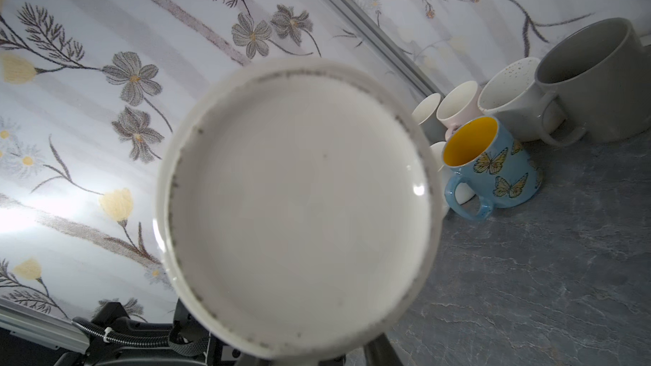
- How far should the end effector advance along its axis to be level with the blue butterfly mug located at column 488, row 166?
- I'd say 9.7 in.
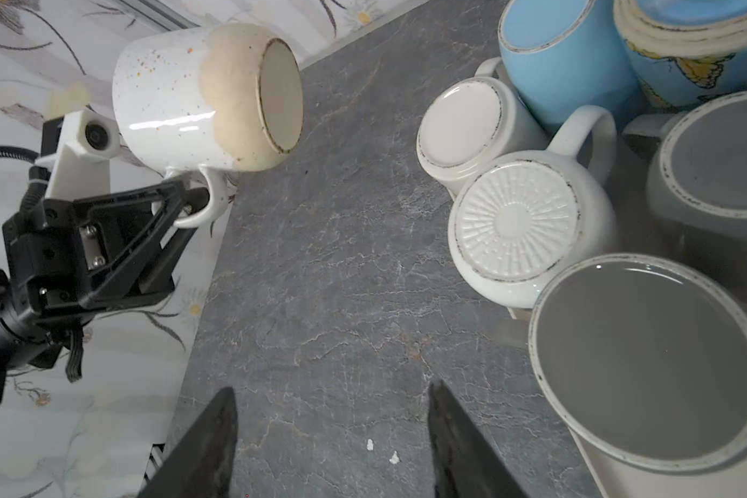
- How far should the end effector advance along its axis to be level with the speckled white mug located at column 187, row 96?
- I'd say 5.8 in.
